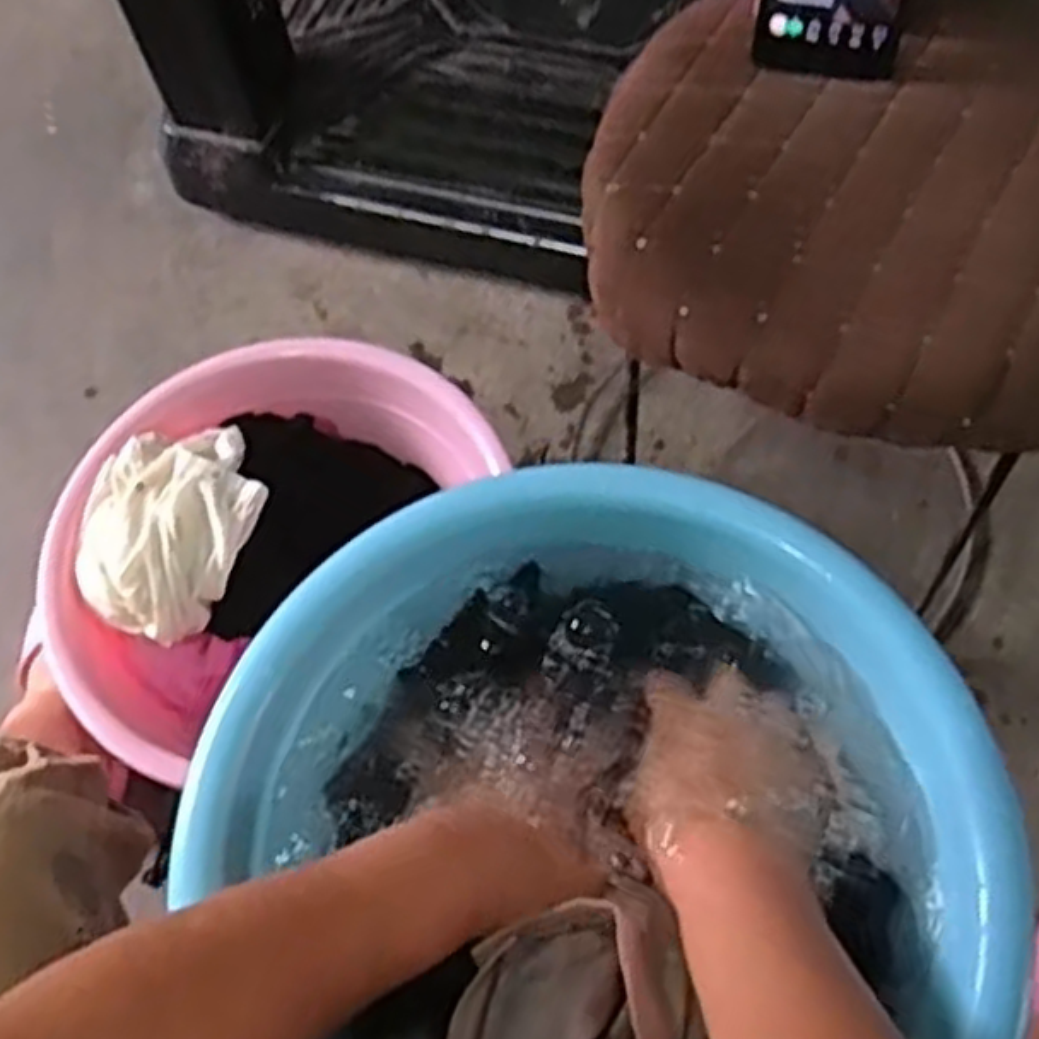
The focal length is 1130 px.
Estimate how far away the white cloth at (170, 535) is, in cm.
86.1
